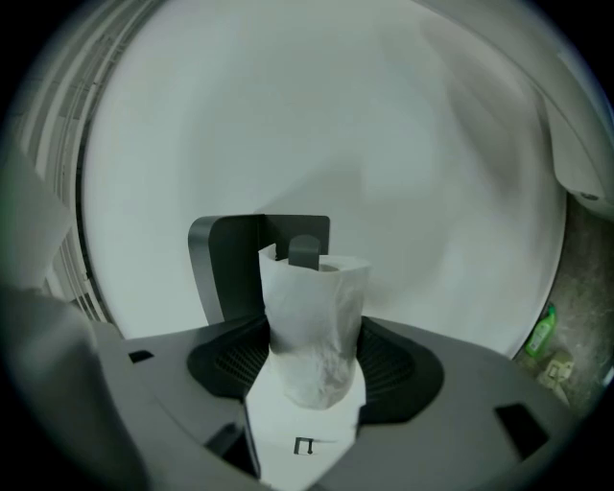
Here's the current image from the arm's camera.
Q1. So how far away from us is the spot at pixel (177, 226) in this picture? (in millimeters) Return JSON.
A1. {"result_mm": 193}

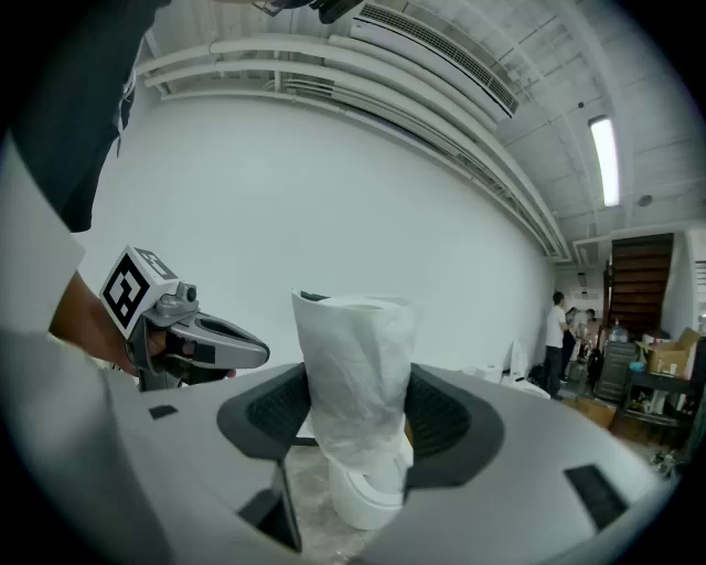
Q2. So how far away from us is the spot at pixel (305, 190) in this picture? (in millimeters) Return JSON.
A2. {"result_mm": 972}

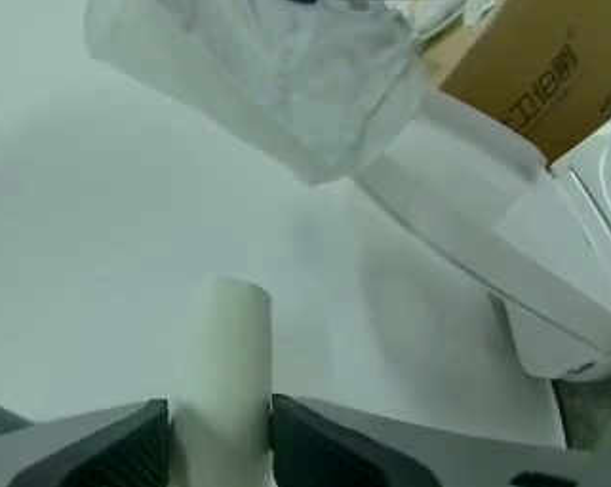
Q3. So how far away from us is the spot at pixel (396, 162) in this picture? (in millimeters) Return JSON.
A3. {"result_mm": 404}

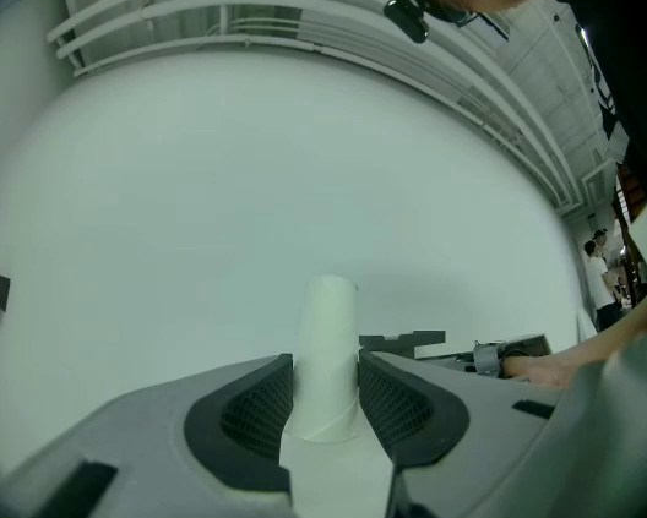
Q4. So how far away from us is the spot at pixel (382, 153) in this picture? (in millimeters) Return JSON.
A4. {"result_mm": 554}

